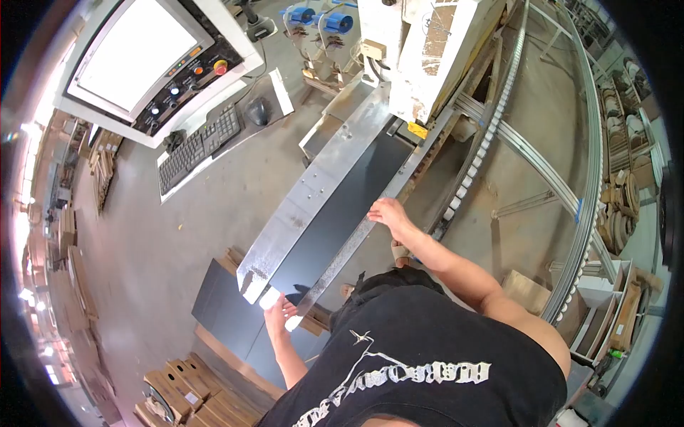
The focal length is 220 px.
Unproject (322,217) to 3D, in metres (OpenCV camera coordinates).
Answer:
(-0.058, 0.003, 0.607)

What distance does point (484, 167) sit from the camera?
55.42 inches

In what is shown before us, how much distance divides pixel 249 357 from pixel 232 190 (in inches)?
53.63

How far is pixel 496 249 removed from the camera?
1.318 metres

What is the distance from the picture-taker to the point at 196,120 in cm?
61.5

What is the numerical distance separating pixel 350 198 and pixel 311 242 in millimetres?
165

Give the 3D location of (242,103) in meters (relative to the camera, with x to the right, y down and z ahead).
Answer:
(-0.335, -0.373, 0.596)

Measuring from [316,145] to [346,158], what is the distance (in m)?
0.445

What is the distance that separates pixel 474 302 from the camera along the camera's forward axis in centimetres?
37.6

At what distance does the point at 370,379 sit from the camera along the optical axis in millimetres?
185

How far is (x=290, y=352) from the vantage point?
0.429 meters

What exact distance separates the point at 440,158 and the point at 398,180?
1199 millimetres

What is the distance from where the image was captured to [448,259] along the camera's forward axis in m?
0.414

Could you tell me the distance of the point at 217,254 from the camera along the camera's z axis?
1.657 metres

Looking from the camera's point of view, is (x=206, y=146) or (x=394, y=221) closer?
(x=394, y=221)

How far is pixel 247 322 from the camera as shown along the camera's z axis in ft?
4.053

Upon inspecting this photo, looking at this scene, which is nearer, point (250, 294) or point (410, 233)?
point (410, 233)

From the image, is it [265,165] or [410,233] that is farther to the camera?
[265,165]

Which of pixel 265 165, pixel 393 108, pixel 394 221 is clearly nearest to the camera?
pixel 394 221

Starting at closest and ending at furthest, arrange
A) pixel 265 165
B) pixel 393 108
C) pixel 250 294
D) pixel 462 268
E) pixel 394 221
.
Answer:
pixel 462 268 → pixel 394 221 → pixel 393 108 → pixel 250 294 → pixel 265 165

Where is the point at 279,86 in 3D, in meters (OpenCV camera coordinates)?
(-0.201, -0.407, 0.575)

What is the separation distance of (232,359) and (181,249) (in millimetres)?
1186

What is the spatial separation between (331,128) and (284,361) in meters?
0.969
